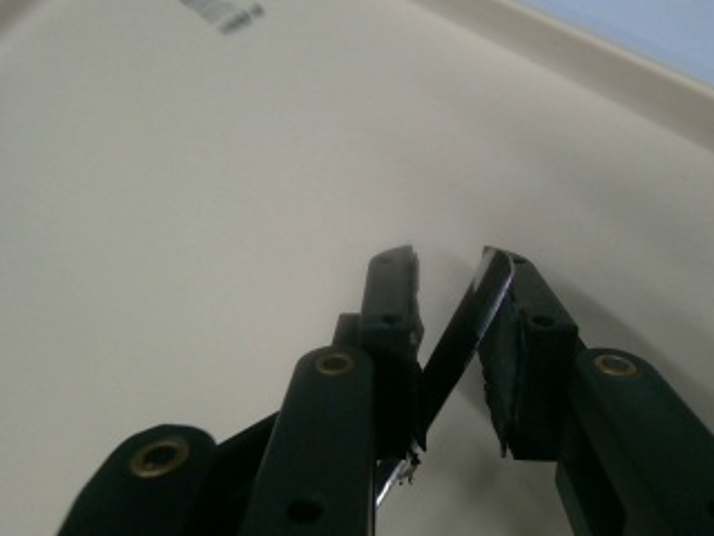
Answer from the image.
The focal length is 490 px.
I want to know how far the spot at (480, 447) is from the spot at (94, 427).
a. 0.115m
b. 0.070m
a.
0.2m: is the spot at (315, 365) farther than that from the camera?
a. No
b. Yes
a.
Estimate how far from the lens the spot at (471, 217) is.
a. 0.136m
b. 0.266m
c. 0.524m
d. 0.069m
a.
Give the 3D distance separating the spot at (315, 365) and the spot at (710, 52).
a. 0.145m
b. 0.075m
a.
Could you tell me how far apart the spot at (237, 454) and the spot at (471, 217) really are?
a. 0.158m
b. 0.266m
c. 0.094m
c.
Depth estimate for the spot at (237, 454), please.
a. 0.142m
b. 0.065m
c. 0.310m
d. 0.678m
b.
